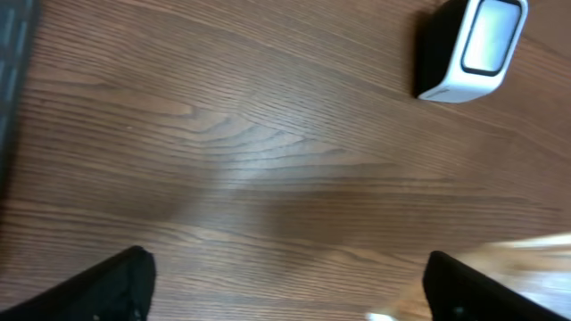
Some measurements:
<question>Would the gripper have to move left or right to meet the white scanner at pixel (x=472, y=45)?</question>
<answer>Right, no doubt.</answer>
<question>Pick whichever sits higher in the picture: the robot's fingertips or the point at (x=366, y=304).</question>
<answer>In the picture, the robot's fingertips appear higher than the point at (x=366, y=304).</answer>
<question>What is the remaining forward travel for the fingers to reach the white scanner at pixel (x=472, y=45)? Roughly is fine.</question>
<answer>Roughly 28 centimeters ahead of the tips.</answer>
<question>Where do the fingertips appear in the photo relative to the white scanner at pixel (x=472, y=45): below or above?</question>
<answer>In the photo, the fingertips are below the white scanner at pixel (x=472, y=45).</answer>
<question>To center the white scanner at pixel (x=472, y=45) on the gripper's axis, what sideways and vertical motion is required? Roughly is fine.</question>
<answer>Go 21 centimeters right and 5 centimeters up.</answer>
